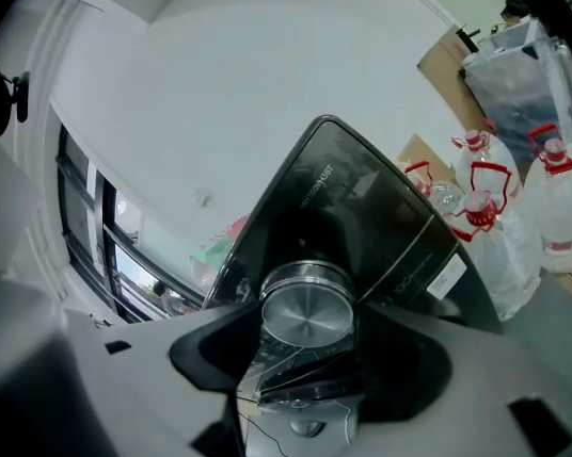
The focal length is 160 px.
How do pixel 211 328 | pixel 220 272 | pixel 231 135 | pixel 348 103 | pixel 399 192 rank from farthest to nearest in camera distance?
pixel 231 135, pixel 348 103, pixel 220 272, pixel 399 192, pixel 211 328

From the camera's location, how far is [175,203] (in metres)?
0.956

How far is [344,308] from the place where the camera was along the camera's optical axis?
8.6 cm

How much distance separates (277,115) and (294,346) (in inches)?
33.85

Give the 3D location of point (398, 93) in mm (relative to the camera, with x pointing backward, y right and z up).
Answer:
(-542, 550, 698)

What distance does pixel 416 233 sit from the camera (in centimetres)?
8.1

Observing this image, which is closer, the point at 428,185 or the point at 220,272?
the point at 220,272

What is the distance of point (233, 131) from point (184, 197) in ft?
1.674

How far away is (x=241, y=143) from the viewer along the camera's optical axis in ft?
2.487

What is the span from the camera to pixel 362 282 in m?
0.104

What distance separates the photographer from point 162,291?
72.92 inches

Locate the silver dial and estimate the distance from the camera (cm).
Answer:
[307,323], 9.4 cm

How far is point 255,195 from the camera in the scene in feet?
2.857

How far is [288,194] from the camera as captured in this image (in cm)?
8.6

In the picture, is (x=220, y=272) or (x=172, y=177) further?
(x=172, y=177)

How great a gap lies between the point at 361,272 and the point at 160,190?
1.246 m

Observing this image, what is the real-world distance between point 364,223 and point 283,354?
0.465ft

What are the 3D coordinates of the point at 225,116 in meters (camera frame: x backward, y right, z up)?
(-0.705, -0.320, 0.566)
